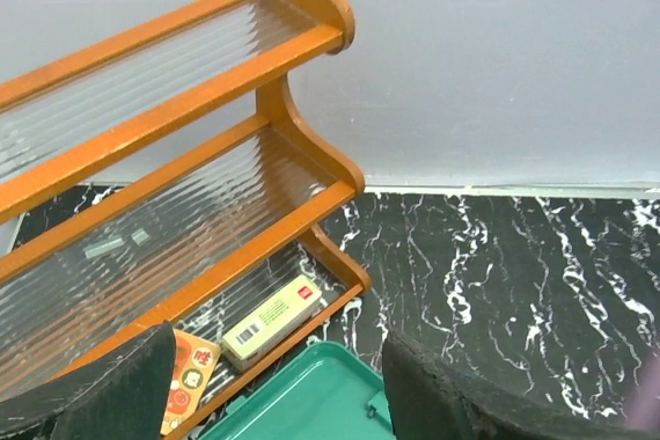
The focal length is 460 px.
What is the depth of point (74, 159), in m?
0.260
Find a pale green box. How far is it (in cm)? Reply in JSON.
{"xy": [272, 322], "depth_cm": 46.6}
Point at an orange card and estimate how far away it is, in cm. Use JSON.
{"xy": [189, 373], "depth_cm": 48.1}
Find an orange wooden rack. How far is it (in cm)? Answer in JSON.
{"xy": [154, 177], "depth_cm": 43.1}
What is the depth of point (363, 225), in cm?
60.6
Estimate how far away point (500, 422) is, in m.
0.072
